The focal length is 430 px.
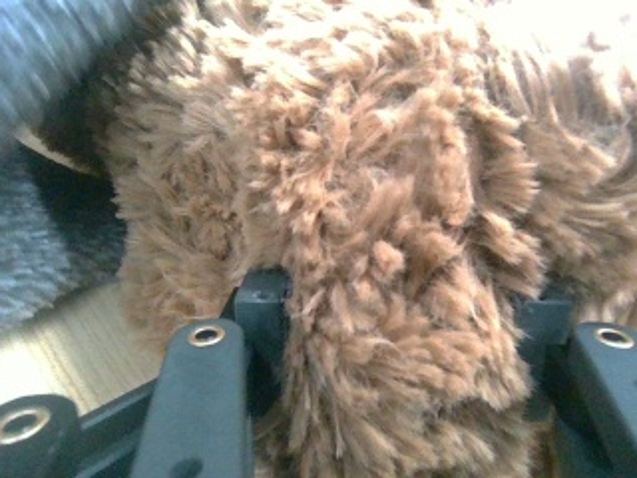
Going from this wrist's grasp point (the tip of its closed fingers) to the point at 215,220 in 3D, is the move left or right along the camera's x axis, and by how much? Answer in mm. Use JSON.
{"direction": "left", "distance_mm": 36}

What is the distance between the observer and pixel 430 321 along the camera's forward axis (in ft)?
0.229

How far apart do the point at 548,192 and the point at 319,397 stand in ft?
0.172

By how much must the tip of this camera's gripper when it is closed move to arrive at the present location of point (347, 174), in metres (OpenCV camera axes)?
(-0.011, -0.017, -0.039)

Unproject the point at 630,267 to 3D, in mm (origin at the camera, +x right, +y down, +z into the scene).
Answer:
(53, 5, 70)

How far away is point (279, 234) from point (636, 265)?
0.061 m

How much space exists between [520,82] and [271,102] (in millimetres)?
42

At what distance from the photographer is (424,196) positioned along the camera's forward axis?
7.0 centimetres

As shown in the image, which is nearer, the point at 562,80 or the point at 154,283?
the point at 562,80

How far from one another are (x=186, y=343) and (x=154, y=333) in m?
0.036

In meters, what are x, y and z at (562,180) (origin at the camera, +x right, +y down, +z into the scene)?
(0.041, -0.010, 0.071)

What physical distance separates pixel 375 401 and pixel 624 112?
0.207 ft

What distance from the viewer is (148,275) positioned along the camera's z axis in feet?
0.325

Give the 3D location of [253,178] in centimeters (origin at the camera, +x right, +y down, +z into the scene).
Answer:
(-1.1, -1.1, 7.7)

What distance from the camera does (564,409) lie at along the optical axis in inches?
2.63

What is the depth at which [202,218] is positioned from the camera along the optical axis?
0.295ft

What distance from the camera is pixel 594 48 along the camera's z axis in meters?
0.071

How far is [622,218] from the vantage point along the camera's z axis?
0.069m

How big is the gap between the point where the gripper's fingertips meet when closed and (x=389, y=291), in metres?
0.041

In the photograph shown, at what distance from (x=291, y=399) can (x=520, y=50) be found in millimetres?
72

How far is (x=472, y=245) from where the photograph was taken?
72mm

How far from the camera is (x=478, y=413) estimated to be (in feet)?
0.237

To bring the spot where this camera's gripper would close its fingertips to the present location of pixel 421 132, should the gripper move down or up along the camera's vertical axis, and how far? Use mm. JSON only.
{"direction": "up", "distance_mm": 24}

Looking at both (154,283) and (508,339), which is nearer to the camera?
(508,339)

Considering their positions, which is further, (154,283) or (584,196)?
(154,283)
